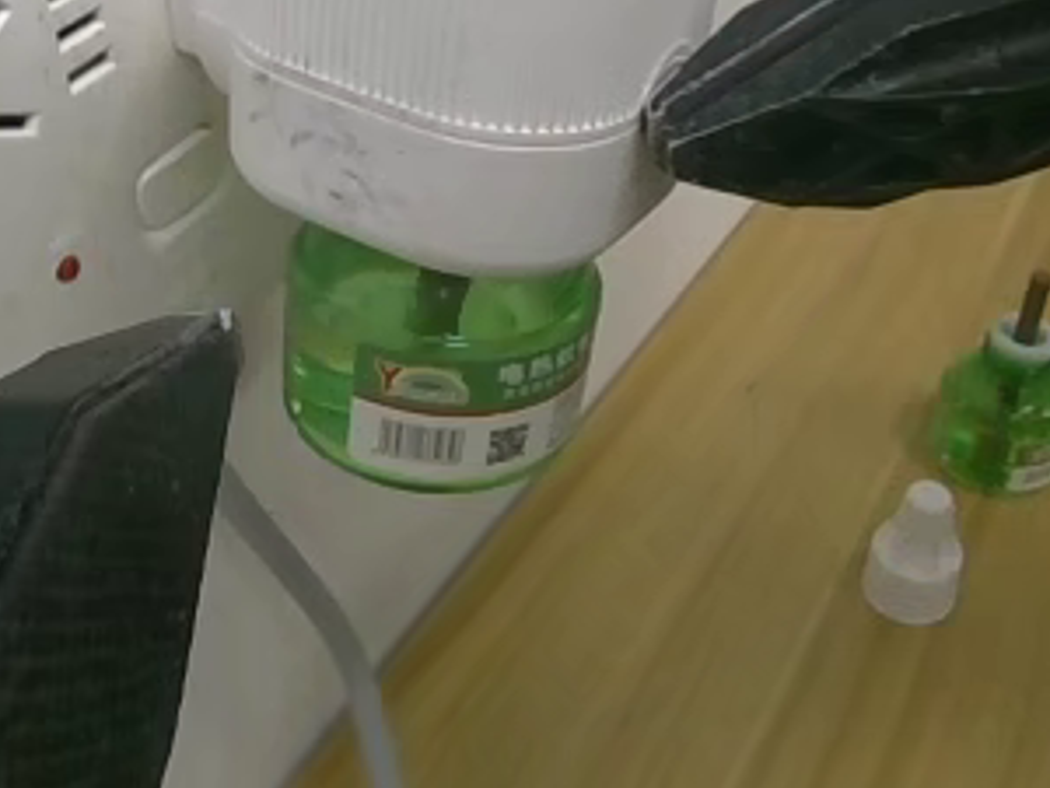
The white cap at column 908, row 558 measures 2.5 cm across.
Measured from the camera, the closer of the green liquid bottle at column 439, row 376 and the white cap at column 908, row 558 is the green liquid bottle.
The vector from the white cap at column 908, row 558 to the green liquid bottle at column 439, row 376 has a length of 23.5 cm.
